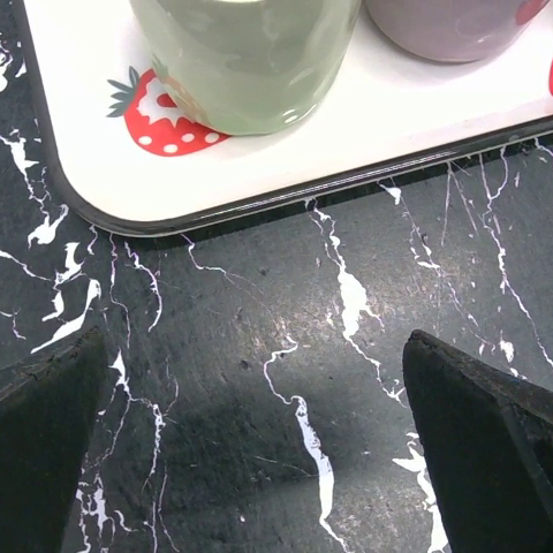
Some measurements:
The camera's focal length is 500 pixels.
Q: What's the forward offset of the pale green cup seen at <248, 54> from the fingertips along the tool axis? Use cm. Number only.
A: 7.7
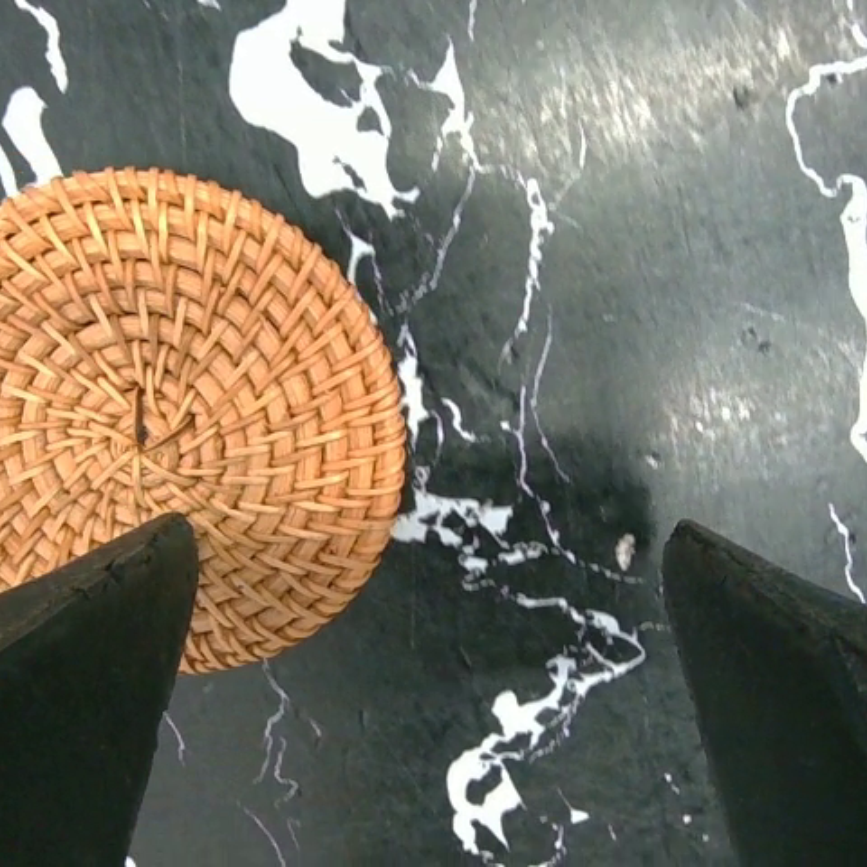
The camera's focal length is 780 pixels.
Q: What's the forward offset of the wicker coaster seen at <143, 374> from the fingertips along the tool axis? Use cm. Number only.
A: 1.6
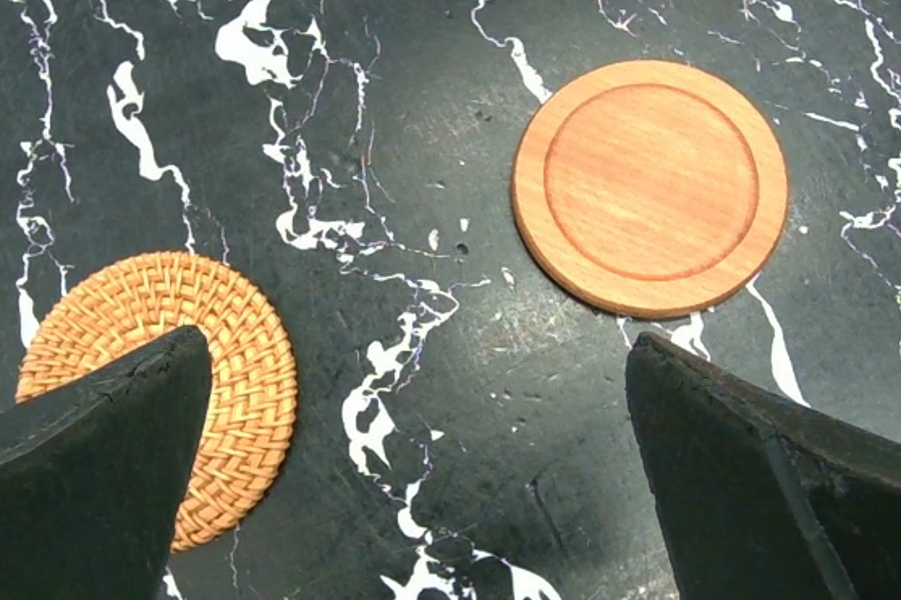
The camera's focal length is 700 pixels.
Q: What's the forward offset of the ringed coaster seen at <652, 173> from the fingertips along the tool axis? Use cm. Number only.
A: 8.9
